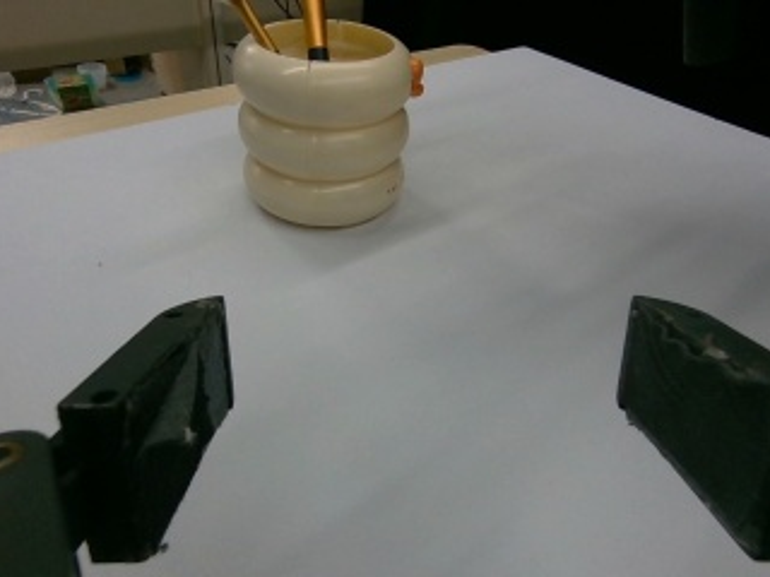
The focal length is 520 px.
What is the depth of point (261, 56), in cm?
27.0
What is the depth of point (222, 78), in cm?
170.8
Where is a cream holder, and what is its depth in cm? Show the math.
Position in the image: (323, 114)
Endpoints: (239, 122), (407, 122)
Apparent size = 407 - 239 = 168 px
True size: about 9.6 cm
Depth = focal length * true size / apparent size = 520 * 9.6 / 168 = 29.7 cm
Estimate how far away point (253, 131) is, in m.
0.29
